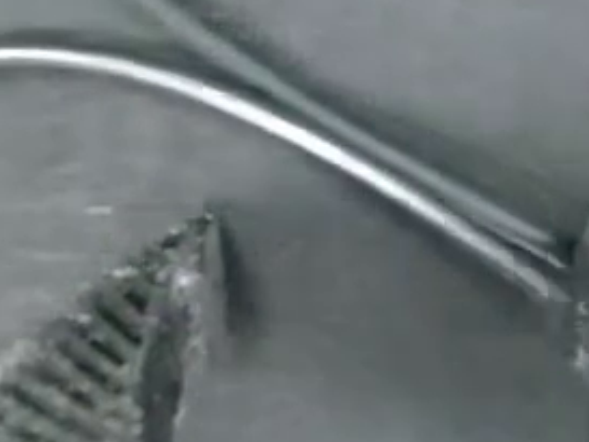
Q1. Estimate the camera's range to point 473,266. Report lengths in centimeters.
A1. About 12.8 cm.

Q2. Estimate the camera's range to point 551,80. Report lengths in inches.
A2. About 4.7 in.

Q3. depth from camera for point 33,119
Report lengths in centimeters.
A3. About 11.9 cm.

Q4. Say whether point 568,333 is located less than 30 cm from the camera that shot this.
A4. Yes.

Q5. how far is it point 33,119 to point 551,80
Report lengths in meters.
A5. About 0.064 m.

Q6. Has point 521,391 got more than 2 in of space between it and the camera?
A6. Yes.

